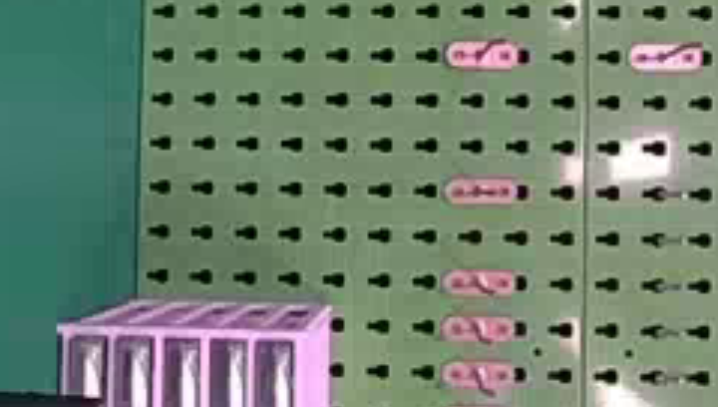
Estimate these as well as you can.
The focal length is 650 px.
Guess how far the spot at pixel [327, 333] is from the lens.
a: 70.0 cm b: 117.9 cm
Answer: a
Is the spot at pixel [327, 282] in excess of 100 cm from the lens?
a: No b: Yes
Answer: a
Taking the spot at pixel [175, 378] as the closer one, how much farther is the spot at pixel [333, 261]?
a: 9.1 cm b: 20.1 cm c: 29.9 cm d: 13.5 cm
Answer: d
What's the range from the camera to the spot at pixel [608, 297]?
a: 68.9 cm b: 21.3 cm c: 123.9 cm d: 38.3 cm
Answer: a
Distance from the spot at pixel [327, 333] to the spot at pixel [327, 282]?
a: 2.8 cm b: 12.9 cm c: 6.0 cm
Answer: c
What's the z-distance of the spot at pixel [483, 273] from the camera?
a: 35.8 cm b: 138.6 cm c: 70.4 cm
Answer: c
